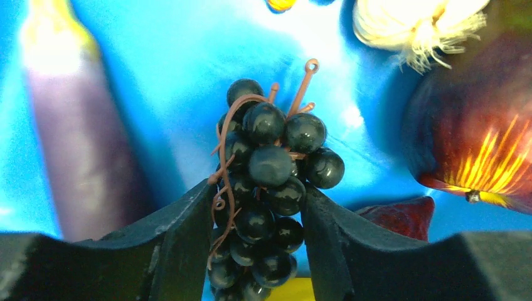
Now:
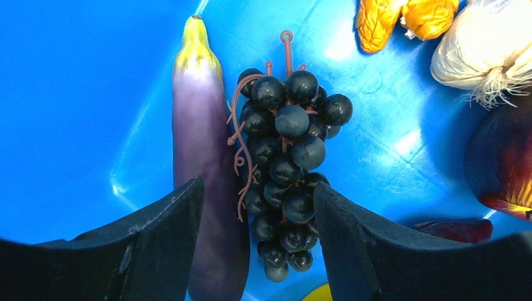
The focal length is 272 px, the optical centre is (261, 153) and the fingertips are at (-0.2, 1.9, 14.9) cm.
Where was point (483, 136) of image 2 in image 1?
[417, 106]
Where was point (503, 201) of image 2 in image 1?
[441, 182]
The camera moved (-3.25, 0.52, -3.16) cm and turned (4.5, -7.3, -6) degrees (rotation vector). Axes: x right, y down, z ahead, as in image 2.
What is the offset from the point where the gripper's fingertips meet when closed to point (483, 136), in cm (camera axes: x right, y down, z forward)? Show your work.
Match in image 1: (417, 106)
Lens distortion: small, but there's too little parallax to triangulate reliably
Estimated depth ≈ 13.9 cm
Right of the camera ≈ 11.5 cm
Down from the camera ≈ -0.9 cm
From the fingertips = (right, down, depth) − fingertips = (11.5, -0.9, 13.9) − (-0.2, 1.9, 14.9) = (11.7, -2.8, -1.0) cm
Would the fingertips close on that exact spot? no
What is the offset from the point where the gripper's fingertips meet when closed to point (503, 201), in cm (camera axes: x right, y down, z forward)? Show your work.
Match in image 1: (441, 182)
Lens distortion: small
Without the rotation = (441, 182) rotated by (-4.5, 7.3, 6) degrees = (493, 231)
Disparity in y = 231 − 201 = 30 px
Pixels from centre = 231 − 153 = 78 px
Depth = (focal length × move down − pixels from centre × move ahead) / disparity = (272 × 0.52 − 78 × (-3.16)) / 30 = (141.44 − (-246.48)) / 30 = 387.92 / 30 = 12.9 cm
Right of the camera ≈ 11.7 cm
Down from the camera ≈ 2.3 cm
From the fingertips = (right, down, depth) − fingertips = (11.7, 2.3, 12.9) − (-0.2, 1.9, 14.9) = (11.9, 0.4, -2.0) cm
Would the fingertips close on that exact spot? no
